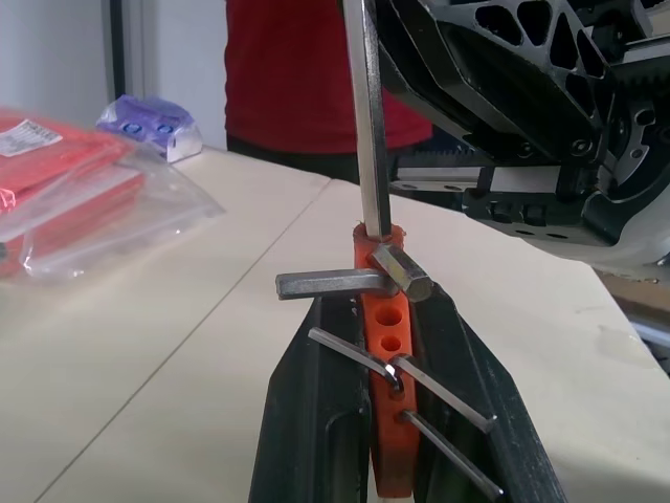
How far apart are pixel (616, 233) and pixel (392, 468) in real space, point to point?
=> 0.082 metres
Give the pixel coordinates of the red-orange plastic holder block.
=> (384, 347)
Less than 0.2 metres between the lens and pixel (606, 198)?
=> yes
